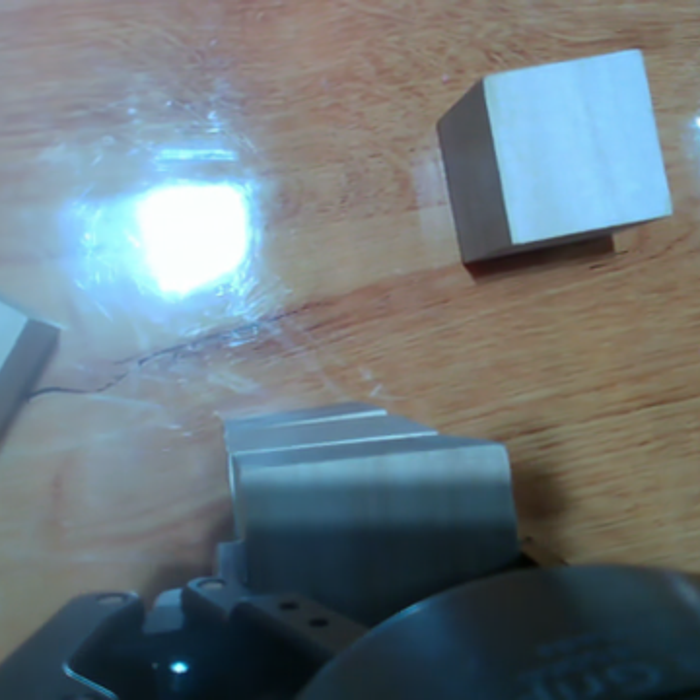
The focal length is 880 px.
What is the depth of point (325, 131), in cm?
36.6
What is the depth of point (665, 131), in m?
0.371
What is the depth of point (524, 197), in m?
0.310
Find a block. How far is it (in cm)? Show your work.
Pixel: (549, 135)
Edge pixels: (447, 175), (657, 133)
Size in pixels = √((657 - 447)² + (175 - 133)²) = 214 px
Real size ≈ 7.7 cm
Depth = focal length · real size / size in pixels = 880 · 7.7 / 214 = 31.7 cm
